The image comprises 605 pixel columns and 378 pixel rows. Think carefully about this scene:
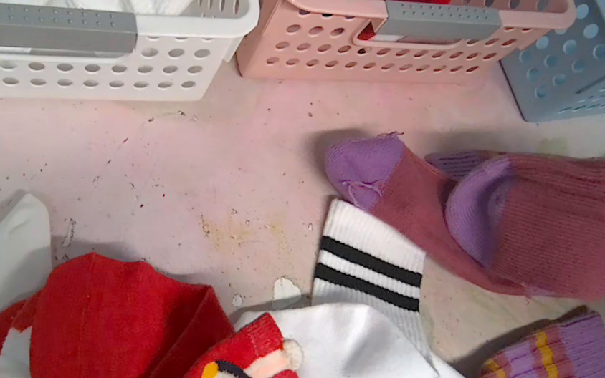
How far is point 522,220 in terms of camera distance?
0.321m

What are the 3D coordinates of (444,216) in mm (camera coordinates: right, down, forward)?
(87, 19, 347)

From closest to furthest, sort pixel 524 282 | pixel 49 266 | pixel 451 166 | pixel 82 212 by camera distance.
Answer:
pixel 49 266, pixel 82 212, pixel 524 282, pixel 451 166

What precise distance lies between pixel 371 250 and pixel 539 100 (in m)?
0.191

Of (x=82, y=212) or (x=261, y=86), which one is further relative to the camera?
(x=261, y=86)

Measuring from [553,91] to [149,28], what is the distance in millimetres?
317

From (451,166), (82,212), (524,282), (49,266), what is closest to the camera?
(49,266)

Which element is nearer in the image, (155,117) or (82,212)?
(82,212)

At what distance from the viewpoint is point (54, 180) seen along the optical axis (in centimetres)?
25.6

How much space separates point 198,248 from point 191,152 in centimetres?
5.9

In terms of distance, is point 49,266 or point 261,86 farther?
point 261,86

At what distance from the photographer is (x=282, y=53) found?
0.319 metres

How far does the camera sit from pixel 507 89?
450 millimetres

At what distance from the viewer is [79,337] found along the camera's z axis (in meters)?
0.199

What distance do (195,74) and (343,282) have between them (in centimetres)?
15.2

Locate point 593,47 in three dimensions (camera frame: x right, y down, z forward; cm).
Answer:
(18.6, -8.7, 38.8)

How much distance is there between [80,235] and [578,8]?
14.34 inches

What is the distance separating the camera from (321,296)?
308mm

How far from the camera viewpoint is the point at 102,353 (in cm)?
20.1

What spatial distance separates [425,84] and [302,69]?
0.382 ft

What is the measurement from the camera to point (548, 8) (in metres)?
0.375

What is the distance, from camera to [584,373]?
0.373 m

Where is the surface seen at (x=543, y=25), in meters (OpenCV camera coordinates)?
(0.140, -0.092, 0.349)
